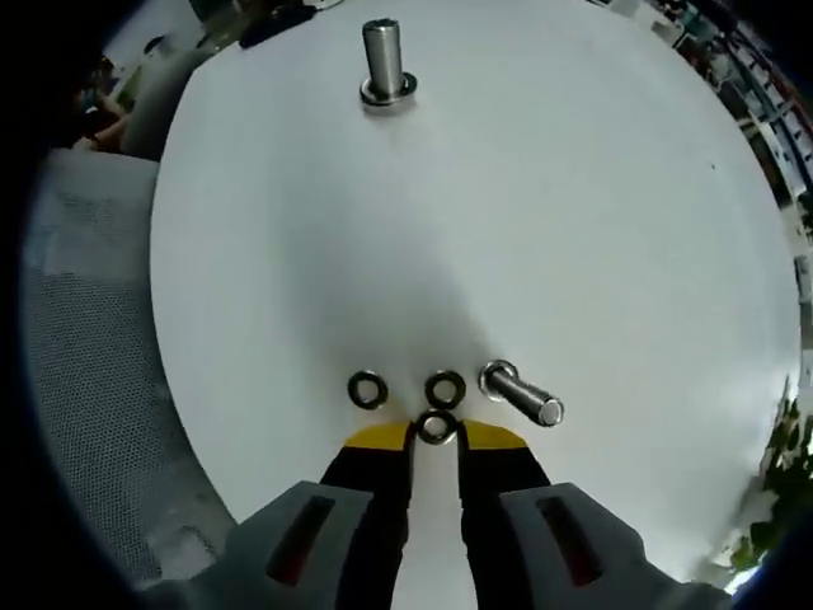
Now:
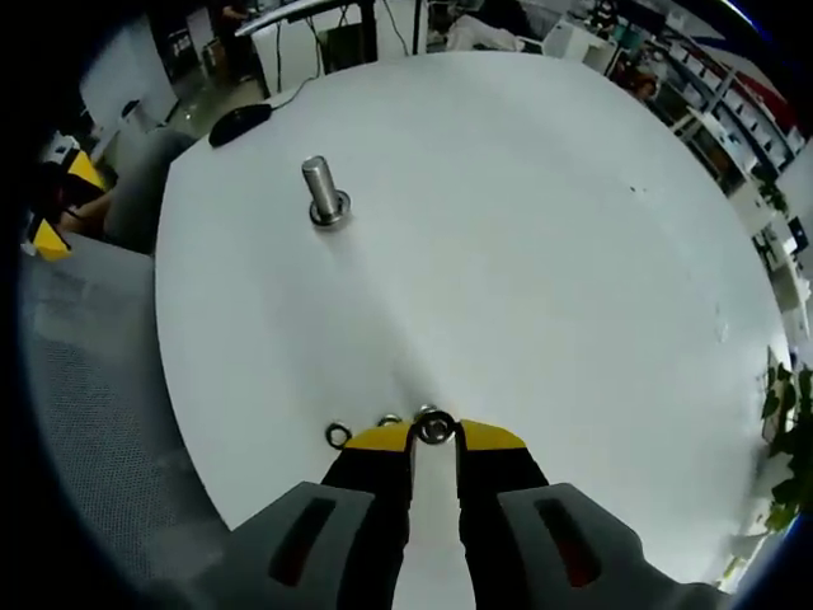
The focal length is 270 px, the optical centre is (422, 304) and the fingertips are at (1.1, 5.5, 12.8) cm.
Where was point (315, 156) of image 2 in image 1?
[384, 19]
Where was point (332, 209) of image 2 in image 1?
[392, 87]
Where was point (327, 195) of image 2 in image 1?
[389, 67]
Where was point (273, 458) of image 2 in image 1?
[270, 415]
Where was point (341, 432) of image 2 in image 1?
[371, 384]
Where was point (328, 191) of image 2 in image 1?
[392, 62]
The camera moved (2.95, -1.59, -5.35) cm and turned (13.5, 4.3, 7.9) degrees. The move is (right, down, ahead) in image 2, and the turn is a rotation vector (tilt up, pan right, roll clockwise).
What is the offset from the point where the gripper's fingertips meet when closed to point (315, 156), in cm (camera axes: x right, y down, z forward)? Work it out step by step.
Same point in image 1: (384, 19)
Lens distortion: too large to triangulate
Depth ≈ 15.8 cm
Right of the camera ≈ -7.5 cm
Down from the camera ≈ -10.4 cm
From the fingertips = (right, down, depth) - fingertips = (-7.5, -10.4, 15.8) - (1.1, 5.5, 12.8) = (-8.6, -15.9, 3.0) cm
Between the fingers? no
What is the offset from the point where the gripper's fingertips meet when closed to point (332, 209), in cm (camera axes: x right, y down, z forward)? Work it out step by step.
Same point in image 1: (392, 87)
Lens distortion: too large to triangulate
Depth ≈ 19.7 cm
Right of the camera ≈ -7.2 cm
Down from the camera ≈ -7.6 cm
From the fingertips = (right, down, depth) - fingertips = (-7.2, -7.6, 19.7) - (1.1, 5.5, 12.8) = (-8.3, -13.1, 6.9) cm
Between the fingers? no
